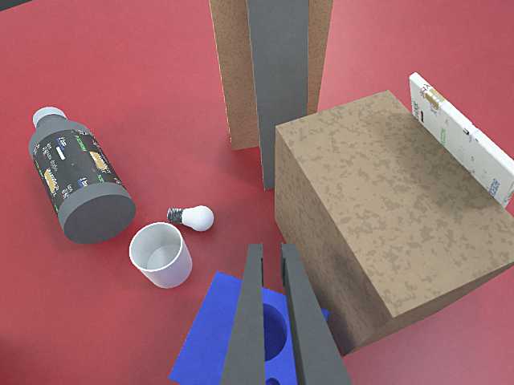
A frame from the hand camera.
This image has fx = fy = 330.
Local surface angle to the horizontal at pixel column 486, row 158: 64°
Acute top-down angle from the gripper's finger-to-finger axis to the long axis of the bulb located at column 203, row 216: 9°
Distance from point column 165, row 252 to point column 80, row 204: 3 inches
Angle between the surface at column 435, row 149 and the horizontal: 0°
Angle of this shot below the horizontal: 56°
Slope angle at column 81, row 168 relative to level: 17°
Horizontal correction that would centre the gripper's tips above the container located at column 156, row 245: 4 inches
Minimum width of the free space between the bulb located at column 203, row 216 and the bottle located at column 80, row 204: 1 inch
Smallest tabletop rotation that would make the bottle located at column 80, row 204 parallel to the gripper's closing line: 55°
